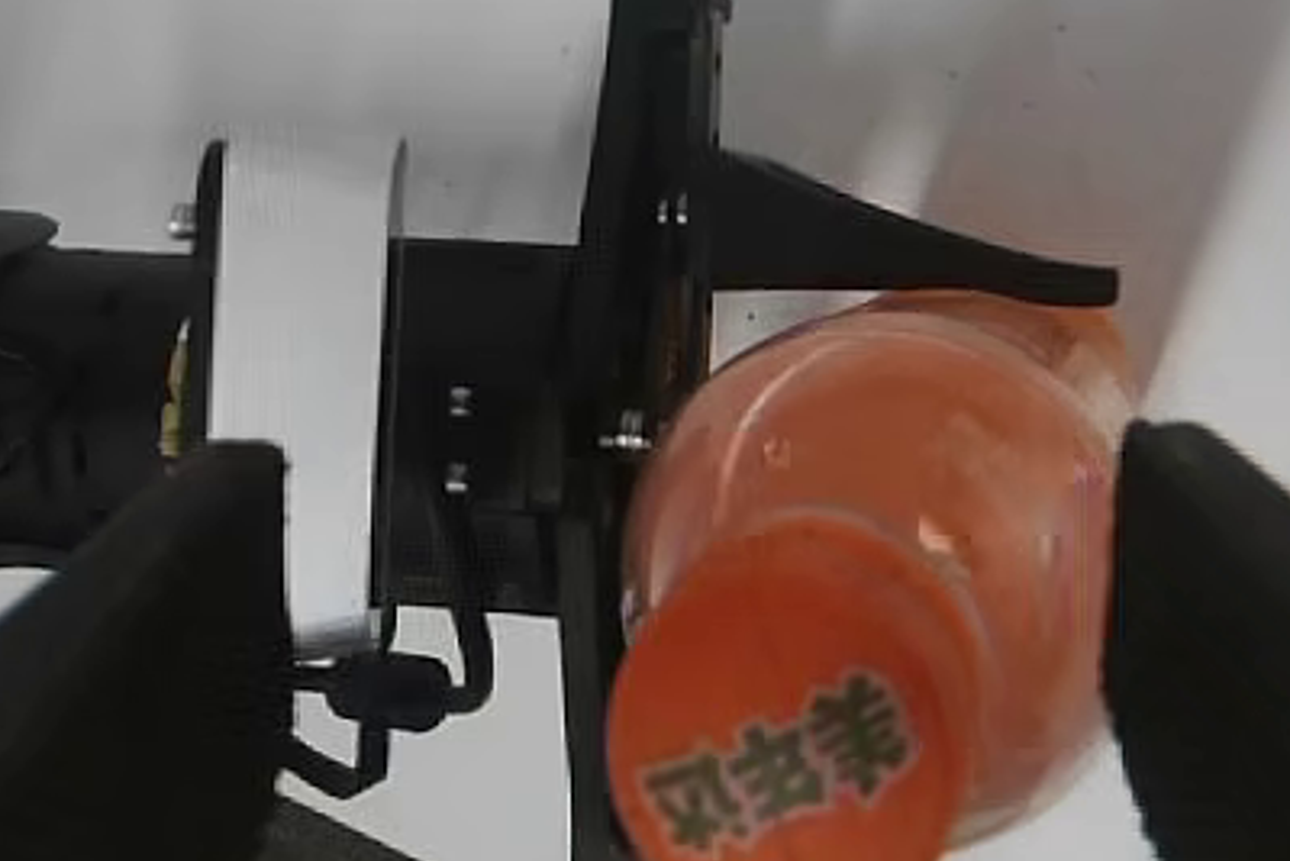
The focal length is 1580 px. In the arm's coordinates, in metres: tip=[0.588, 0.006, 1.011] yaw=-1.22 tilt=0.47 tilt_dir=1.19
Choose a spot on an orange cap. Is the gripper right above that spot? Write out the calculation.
Orange cap: pixel (788, 736)
Going straight down, the gripper lands at: (849, 416)
Gap right in the picture: about 0.005 m, ignoring height (the point only appears left of the landing spot because of the viewpoint)
Gap up in the picture: about -0.017 m
Picture right, in the arm's axes = (cos(yaw), sin(yaw)) = (cos(-1.22), sin(-1.22)) = (0.344, -0.939)
Picture up, in the arm's axes = (-sin(yaw), cos(yaw)) = (0.939, 0.344)
Move = gap right * picture right + gap up * picture up = 0.005 * (0.344, -0.939) + (-0.017) * (0.939, 0.344) = (-0.014, -0.011) m
Target = tip + move = (0.588, 0.006) + (-0.014, -0.011) = (0.574, -0.005) m
Length of the move = sqrt((-0.014)^2 + (-0.011)^2) = 0.018 m
Lined up (within 0.02 m)? 0.018 < 0.02, so yes
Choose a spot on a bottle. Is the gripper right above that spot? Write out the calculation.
Bottle: pixel (875, 511)
Going straight down, the gripper lands at: (849, 416)
Gap right in the picture: about 0.005 m
Gap up in the picture: about -0.006 m
Picture right, in the arm's axes = (cos(yaw), sin(yaw)) = (cos(-1.22), sin(-1.22)) = (0.344, -0.939)
Picture up, in the arm's axes = (-sin(yaw), cos(yaw)) = (0.939, 0.344)
Move = gap right * picture right + gap up * picture up = 0.005 * (0.344, -0.939) + (-0.006) * (0.939, 0.344) = (-0.004, -0.007) m
Target = tip + move = (0.588, 0.006) + (-0.004, -0.007) = (0.584, -0.001) m
Length of the move = sqrt((-0.004)^2 + (-0.007)^2) = 0.008 m
Lined up (within 0.02 m)? 0.008 < 0.02, so yes
